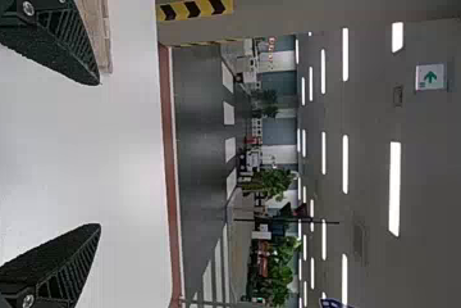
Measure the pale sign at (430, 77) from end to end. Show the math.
Actual size ≈ 22.6 cm
Edges: (430, 64), (430, 89)
Size in the image = 89 − 64 = 25 px
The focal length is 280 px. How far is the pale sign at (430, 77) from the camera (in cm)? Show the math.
Distance = focal length × actual size ÷ size in the image = 280 × 22.6 ÷ 25 = 253.1 cm
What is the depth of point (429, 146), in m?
2.923
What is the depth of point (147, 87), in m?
0.550
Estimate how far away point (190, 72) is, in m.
3.921
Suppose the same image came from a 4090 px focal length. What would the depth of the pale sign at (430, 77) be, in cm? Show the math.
Distance = focal length × actual size ÷ size in the image = 4090 × 22.6 ÷ 25 = 3697.4 cm
